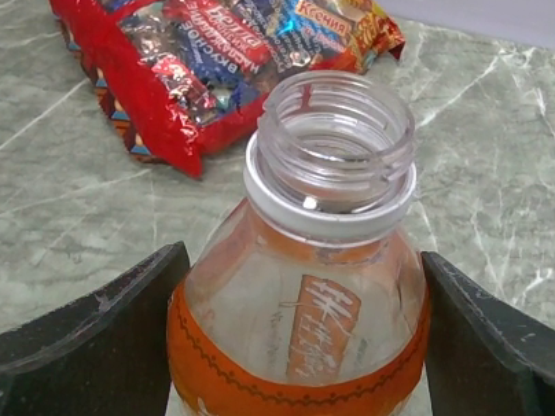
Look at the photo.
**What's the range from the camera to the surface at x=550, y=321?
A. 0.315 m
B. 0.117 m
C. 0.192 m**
A

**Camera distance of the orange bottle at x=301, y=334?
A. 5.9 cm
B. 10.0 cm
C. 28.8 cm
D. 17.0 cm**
B

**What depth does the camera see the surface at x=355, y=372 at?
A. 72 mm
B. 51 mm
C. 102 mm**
C

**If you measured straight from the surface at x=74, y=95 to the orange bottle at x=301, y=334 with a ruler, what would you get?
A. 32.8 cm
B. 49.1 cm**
A

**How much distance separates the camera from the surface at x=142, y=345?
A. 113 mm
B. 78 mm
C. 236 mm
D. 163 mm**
A

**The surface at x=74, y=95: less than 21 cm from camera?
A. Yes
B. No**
B

